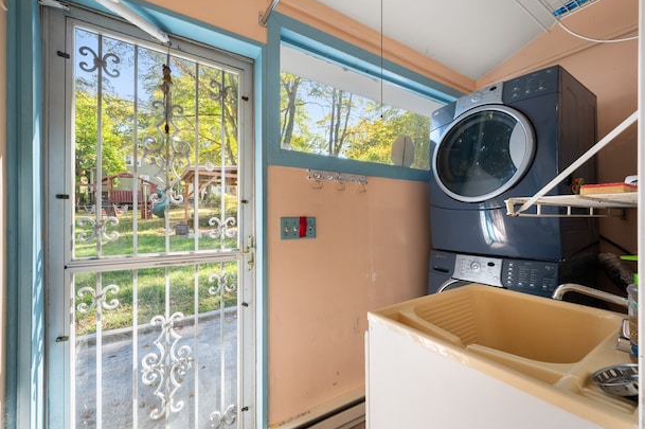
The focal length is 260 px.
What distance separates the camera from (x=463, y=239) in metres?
1.56

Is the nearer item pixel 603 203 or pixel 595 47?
pixel 603 203

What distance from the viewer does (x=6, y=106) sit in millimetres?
799

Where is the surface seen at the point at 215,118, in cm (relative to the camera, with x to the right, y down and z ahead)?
(-52, -47, 126)

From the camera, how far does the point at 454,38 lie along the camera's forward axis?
174 cm

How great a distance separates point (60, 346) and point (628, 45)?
10.1 ft

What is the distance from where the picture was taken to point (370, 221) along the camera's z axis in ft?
5.31

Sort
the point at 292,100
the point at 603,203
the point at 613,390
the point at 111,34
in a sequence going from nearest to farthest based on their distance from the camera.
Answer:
the point at 613,390, the point at 603,203, the point at 111,34, the point at 292,100

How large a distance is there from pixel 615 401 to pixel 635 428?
8 cm

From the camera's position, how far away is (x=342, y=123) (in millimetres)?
1672

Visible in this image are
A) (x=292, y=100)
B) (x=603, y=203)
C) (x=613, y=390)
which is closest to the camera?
(x=613, y=390)

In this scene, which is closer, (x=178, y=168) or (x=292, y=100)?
(x=178, y=168)

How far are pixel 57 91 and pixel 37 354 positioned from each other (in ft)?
3.05

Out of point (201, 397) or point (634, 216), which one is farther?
point (634, 216)

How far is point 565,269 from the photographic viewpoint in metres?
1.26

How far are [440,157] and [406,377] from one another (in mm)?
1395

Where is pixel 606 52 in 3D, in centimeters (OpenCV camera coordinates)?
(168, -96, 160)

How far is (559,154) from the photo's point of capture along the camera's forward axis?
4.05 feet

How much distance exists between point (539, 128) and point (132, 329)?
204 centimetres

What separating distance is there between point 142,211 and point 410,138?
1.69 meters

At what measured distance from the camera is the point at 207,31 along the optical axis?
1.13 meters

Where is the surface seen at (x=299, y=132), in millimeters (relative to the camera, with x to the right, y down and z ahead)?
(-133, -461, 1485)

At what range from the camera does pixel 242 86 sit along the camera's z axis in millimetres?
1327
